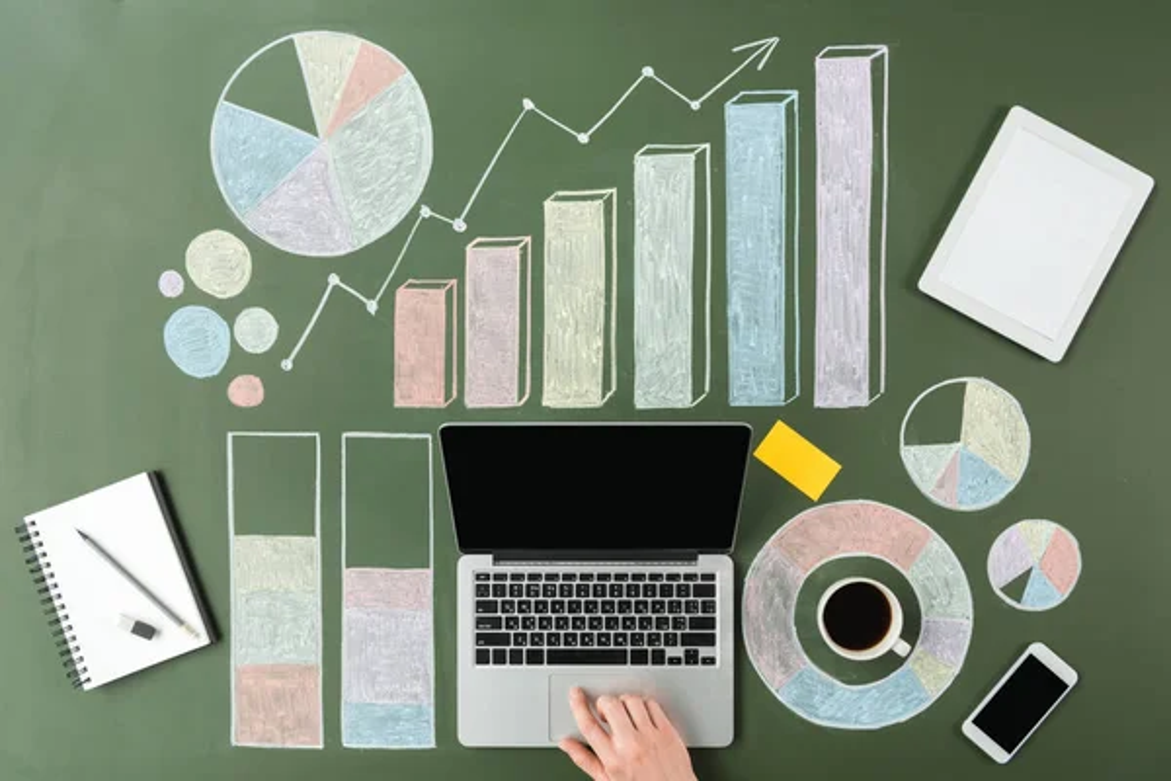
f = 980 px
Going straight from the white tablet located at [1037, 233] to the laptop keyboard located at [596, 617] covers 66.3 cm.
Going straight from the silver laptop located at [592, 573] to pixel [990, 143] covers 66.6 cm.
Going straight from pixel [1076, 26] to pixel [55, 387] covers 125.2 cm.
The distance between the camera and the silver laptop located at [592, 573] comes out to 111.5 cm.
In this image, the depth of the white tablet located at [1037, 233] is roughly 111.4 cm.
